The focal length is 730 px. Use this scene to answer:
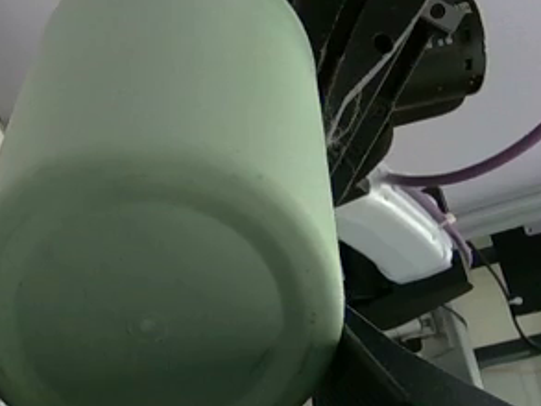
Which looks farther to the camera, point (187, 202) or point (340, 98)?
point (340, 98)

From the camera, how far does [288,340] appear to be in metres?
0.116

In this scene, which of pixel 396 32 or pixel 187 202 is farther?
pixel 396 32

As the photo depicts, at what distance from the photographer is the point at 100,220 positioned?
0.104m

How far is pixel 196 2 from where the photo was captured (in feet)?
0.485

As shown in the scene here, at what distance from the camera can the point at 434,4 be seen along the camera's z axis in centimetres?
30.3

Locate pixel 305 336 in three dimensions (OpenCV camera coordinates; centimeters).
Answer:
(0.5, 2.1, 11.6)

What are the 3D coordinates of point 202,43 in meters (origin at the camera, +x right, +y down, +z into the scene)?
(-0.013, -0.029, 0.133)

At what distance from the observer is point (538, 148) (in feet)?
2.911

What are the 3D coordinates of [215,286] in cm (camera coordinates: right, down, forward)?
(-0.9, 1.3, 11.2)

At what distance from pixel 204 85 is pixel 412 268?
49.4cm

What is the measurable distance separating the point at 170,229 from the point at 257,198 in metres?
0.014

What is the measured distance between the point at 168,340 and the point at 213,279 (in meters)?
0.013

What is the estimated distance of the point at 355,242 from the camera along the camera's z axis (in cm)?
55.8

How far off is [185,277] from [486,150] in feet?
2.721

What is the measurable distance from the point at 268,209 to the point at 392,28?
181mm

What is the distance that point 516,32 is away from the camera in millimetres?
815

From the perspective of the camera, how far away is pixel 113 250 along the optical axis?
10.7 cm

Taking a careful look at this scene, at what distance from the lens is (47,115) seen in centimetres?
11.4

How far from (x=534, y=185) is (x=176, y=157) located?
875mm
